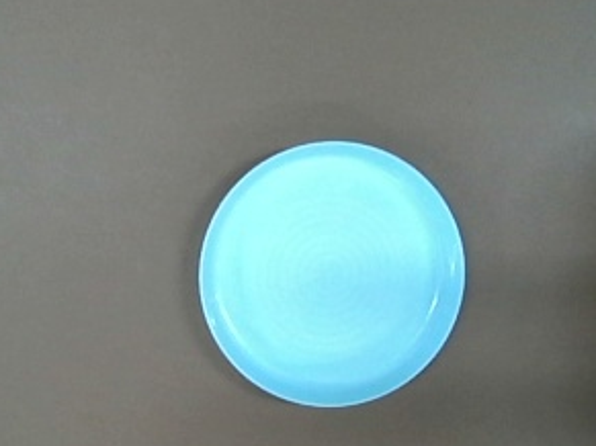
Question: what is distance of pixel (x=375, y=195) to the camera
[m]
Answer: 0.57

Question: Tell me the distance from the viewpoint to pixel (x=123, y=422). [m]
Answer: 0.56

Question: Does the round light-blue plate at (x=332, y=273) lie beyond 0.42 meters of the camera?
Answer: yes

Question: What is the depth value of pixel (x=11, y=168), in m?
Answer: 0.55

Question: What is the true 3D distance from the round light-blue plate at (x=332, y=273) to pixel (x=480, y=111), in m?
Answer: 0.16

